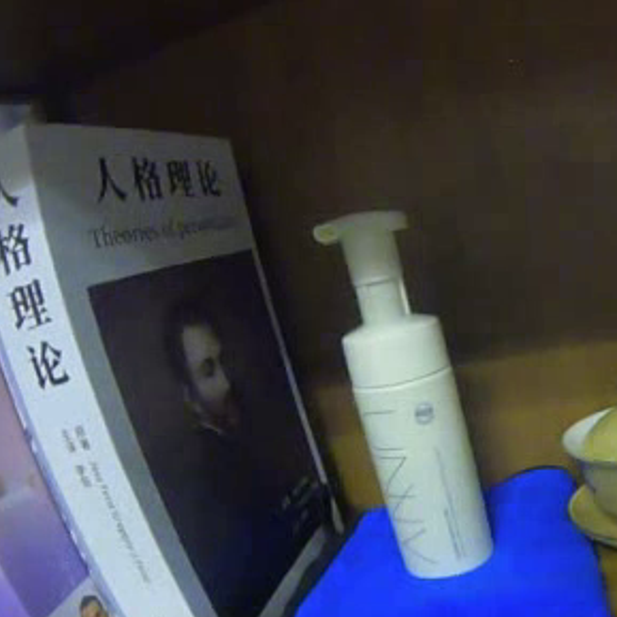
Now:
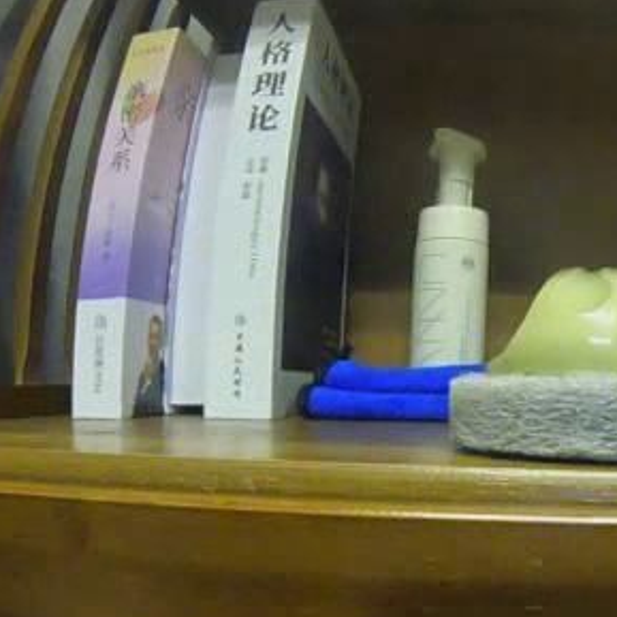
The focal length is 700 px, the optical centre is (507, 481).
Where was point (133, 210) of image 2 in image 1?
out of view
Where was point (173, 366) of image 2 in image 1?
out of view
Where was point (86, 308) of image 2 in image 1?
out of view
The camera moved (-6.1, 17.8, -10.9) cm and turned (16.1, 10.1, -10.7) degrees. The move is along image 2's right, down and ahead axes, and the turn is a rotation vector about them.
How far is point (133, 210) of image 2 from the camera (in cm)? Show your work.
In image 1: out of view, so can't triangulate
Depth by eye ≈ 27.0 cm
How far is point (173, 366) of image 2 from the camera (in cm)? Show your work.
In image 1: out of view, so can't triangulate
Depth by eye ≈ 32.4 cm
